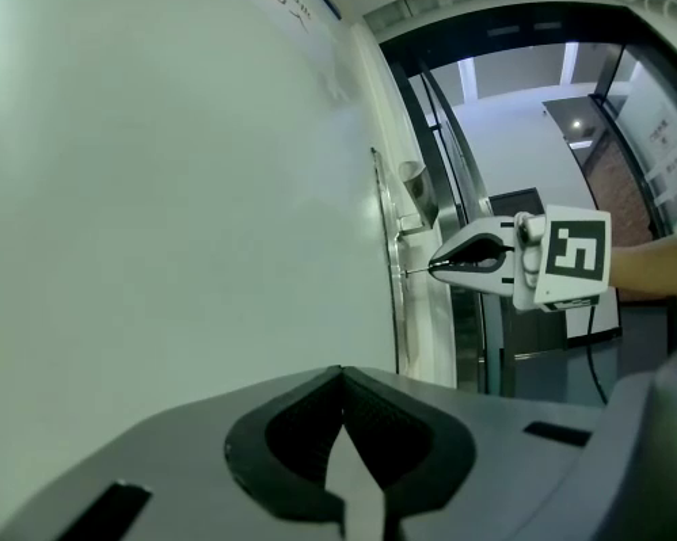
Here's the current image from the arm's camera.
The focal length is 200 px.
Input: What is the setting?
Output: It is an indoor space with a large pale board-like surface beside dark-framed glass.
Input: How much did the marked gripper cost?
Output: Can't tell from the photo.
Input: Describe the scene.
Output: A wide-angle view shows a gripper with black fingertips in the foreground, next to a large, smooth pale surface. On the right, another gripper with a black-and-white square marker is reaching toward a metal fixture along the surface's edge, with an arm behind it. Dark-framed glass and a lit indoor area are visible beyond.
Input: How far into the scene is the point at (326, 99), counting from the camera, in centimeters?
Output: 19.0 cm
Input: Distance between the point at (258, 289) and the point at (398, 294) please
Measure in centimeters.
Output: 19.1 cm
